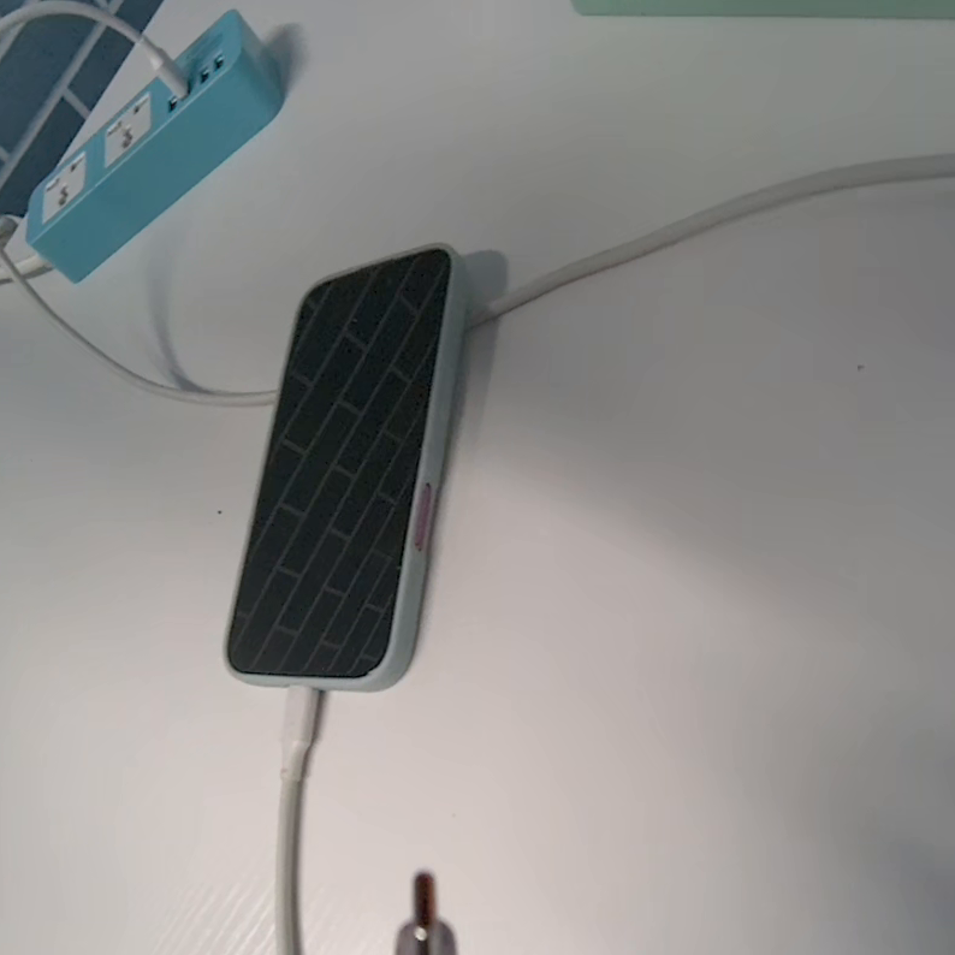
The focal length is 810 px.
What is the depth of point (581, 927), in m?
0.194
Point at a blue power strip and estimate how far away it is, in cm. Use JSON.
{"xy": [167, 141], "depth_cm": 40.9}
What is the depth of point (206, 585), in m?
0.313
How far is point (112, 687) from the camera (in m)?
0.323
